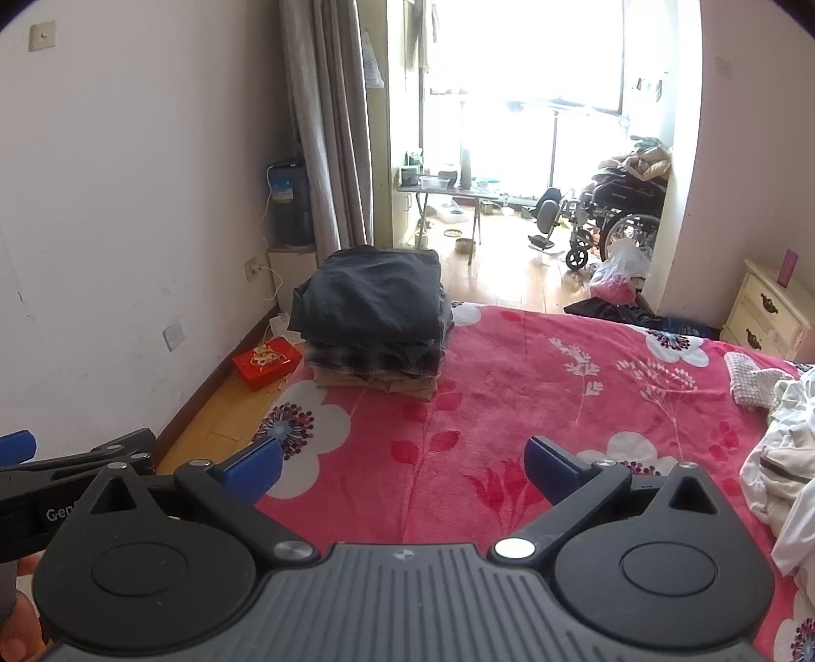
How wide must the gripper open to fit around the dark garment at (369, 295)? roughly 251 mm
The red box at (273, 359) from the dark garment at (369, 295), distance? roughly 983 mm
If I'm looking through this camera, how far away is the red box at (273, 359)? roughly 1464 mm
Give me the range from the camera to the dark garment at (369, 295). roughly 613 mm
